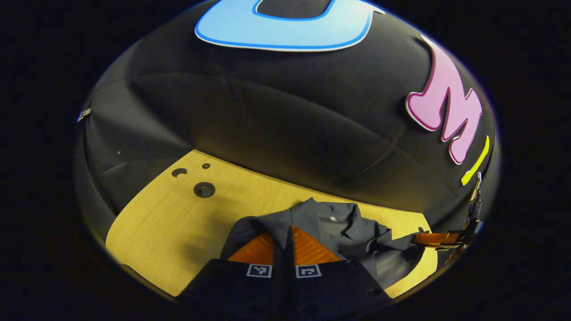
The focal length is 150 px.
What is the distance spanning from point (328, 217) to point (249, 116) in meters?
0.33

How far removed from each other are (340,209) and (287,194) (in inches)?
6.10

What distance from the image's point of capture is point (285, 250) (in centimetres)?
9.2

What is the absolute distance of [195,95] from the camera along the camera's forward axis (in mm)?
219

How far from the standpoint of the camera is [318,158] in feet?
0.97

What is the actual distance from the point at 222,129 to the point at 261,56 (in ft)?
0.64

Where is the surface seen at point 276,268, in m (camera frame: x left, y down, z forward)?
(0.006, 0.076, 0.068)

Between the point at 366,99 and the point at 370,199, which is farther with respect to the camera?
the point at 370,199

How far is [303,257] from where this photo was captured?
82mm

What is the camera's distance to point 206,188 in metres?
0.31

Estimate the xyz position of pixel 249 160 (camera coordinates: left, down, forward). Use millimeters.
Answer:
(94, -9, 359)

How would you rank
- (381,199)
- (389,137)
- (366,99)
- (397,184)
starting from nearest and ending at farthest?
(366,99) < (389,137) < (397,184) < (381,199)

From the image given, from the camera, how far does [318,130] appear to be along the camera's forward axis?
0.24 meters

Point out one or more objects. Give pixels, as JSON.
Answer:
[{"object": "pale yellow wooden table", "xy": [169, 218]}]

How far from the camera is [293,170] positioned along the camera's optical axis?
13.67 inches

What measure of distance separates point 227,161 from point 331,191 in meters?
0.33

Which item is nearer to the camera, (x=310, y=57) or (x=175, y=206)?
(x=310, y=57)

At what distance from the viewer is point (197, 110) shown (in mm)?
250
